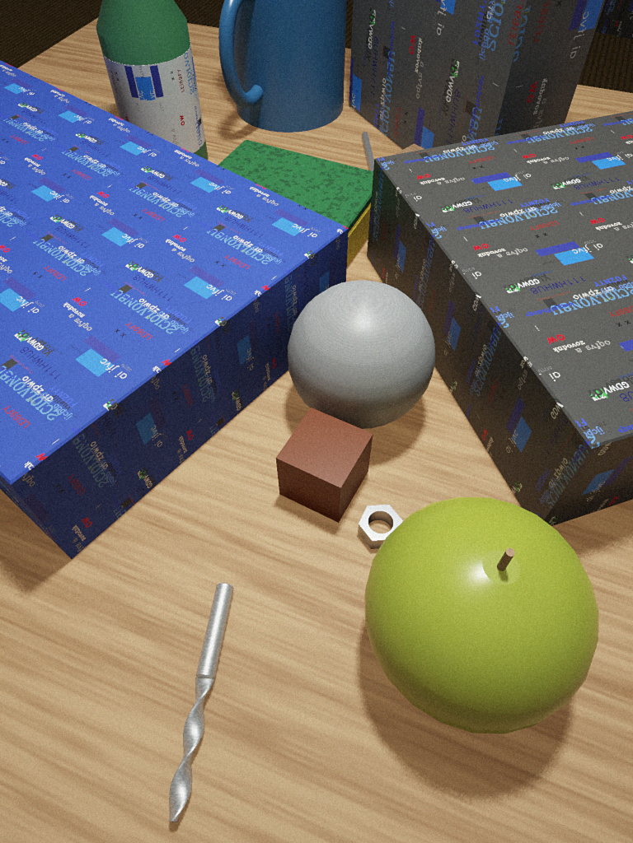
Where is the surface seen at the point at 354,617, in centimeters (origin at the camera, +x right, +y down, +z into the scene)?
(1.5, 7.7, 22.8)

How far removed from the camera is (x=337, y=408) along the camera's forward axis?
0.812 feet

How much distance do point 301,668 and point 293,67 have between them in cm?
39.8

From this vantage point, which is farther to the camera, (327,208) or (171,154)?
(327,208)

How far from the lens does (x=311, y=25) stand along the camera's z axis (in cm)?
40.0

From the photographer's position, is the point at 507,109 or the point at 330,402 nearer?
the point at 330,402

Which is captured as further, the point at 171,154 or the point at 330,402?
the point at 171,154

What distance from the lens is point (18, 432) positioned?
0.676 feet

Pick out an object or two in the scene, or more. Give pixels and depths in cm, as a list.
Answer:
- ball (362, 353): 23.3 cm
- mug (284, 61): 41.4 cm

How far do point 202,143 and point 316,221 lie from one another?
0.605ft

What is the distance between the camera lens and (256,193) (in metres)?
0.295

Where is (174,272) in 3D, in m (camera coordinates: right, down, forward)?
(-0.063, -0.066, 0.258)

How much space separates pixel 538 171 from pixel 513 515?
0.671 ft

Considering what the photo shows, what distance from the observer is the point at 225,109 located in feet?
1.567

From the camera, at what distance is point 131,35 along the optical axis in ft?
1.123

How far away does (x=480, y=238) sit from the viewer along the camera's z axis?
0.881 ft

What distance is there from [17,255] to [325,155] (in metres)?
0.252

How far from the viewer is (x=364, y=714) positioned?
0.208 m
